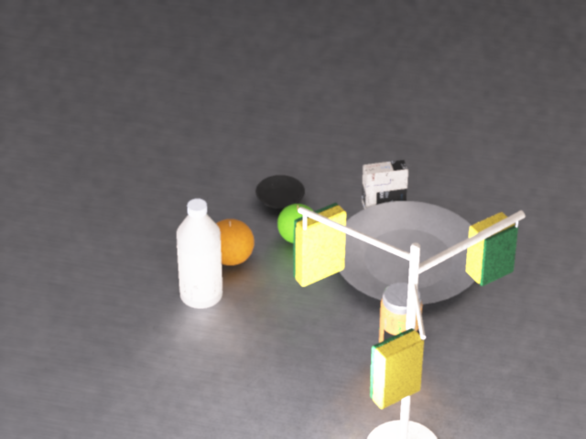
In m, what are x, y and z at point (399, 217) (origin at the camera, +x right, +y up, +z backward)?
(0.182, 0.004, -3.034)

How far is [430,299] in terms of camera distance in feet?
9.44

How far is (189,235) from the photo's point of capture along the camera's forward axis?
279.6cm

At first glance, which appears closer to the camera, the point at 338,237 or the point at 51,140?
the point at 338,237

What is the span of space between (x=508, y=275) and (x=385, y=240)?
218mm

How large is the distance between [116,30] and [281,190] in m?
0.58

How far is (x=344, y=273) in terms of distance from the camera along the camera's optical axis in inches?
114.90

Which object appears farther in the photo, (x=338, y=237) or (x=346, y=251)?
(x=346, y=251)

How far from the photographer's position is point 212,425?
269.9 centimetres

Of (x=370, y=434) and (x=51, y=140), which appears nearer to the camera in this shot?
(x=370, y=434)

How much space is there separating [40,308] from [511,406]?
0.77m

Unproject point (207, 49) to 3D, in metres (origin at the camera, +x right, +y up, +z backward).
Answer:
(-0.164, 0.325, -3.408)

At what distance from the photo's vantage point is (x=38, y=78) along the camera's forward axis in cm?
334.2

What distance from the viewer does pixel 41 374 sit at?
109.35 inches

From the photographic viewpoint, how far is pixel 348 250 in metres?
2.97

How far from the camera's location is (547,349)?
281.7cm

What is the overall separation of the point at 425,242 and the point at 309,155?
0.30 meters
